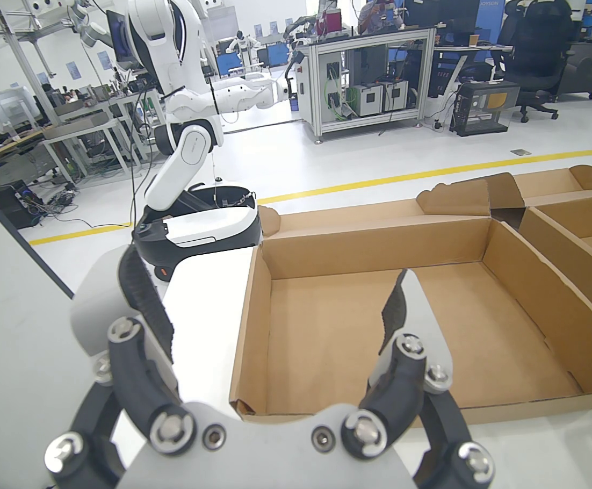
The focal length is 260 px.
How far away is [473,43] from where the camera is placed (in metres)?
2.440

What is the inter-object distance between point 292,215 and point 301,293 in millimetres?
293

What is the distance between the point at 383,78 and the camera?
9.913 feet

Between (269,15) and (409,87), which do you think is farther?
(269,15)

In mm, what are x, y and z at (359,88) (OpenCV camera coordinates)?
(661, -1628, 2791)

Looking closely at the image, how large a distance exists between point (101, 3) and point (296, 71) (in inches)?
102.64

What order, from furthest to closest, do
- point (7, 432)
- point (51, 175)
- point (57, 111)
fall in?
point (51, 175)
point (57, 111)
point (7, 432)

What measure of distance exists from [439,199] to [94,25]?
3.648 meters

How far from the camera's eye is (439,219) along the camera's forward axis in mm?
375

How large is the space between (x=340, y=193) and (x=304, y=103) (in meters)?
1.589

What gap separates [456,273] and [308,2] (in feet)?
18.177

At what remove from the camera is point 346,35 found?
257.7 centimetres

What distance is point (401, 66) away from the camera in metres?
3.107

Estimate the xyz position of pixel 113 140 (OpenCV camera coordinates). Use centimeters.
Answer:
(-232.5, -134.3, 305.3)

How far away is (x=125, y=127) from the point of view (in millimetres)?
3132

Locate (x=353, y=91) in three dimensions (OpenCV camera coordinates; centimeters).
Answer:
(61.6, -166.0, 289.3)

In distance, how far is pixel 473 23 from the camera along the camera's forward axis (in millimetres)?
2381

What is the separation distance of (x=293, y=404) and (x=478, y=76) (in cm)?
380.7

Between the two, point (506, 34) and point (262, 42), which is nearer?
point (506, 34)

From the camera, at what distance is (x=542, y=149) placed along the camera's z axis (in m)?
2.302

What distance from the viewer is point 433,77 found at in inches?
114.59

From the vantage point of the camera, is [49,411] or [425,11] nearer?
[49,411]

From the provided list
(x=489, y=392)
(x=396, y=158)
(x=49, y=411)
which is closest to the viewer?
(x=489, y=392)
